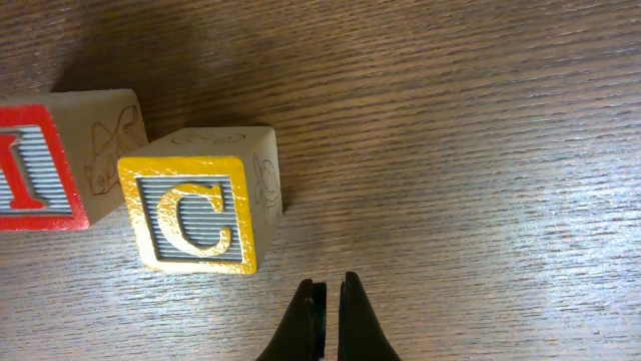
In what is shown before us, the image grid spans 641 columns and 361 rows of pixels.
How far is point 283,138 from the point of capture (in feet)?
0.317

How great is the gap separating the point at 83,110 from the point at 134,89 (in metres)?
0.022

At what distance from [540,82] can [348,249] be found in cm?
7.2

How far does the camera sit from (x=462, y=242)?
10.3 cm

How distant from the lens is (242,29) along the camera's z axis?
3.41 inches

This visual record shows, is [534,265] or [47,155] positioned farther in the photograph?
[534,265]

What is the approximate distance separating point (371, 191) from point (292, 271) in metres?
0.040

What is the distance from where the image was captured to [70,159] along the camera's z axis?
0.072m

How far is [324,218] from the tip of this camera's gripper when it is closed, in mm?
24

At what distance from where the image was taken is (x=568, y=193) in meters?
0.094

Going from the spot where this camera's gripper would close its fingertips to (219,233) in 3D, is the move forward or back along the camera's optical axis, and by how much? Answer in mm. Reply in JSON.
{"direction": "back", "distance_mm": 20}

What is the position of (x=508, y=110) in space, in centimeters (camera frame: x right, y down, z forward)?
(5.1, -1.9, 8.7)

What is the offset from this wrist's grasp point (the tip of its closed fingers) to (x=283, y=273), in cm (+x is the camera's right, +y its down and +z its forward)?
(-1.2, -0.1, 1.9)

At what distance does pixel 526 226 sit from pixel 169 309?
0.130 m

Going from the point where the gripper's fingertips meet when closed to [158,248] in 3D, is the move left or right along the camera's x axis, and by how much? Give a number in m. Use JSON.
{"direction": "left", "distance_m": 0.039}

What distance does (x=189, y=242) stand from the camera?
0.254 feet

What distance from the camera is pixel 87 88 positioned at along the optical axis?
97 millimetres

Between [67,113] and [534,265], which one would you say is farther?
[534,265]

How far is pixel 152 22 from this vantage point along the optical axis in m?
0.088

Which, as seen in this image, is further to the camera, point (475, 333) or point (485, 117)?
point (475, 333)

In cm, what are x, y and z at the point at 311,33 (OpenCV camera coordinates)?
(-0.3, -3.9, 8.5)

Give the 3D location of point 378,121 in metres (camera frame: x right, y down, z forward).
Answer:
(0.016, -0.017, 0.092)

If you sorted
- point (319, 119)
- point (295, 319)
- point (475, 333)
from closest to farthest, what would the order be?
1. point (295, 319)
2. point (319, 119)
3. point (475, 333)

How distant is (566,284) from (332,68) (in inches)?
3.99

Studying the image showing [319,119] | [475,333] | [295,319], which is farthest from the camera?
[475,333]

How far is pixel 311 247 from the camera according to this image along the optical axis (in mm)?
109

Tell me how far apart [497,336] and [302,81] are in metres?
0.110
